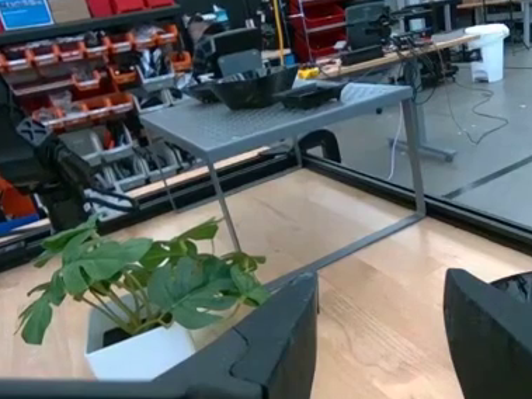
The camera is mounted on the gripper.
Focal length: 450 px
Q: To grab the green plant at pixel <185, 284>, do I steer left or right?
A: left
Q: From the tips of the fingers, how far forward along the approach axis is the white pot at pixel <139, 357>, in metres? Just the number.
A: 0.171
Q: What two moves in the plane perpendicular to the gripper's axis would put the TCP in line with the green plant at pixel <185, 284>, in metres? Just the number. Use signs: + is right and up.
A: -0.108, -0.096
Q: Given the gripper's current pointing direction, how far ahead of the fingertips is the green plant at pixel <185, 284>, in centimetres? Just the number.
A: 16.9
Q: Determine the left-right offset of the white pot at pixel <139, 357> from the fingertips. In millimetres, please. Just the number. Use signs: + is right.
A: -150
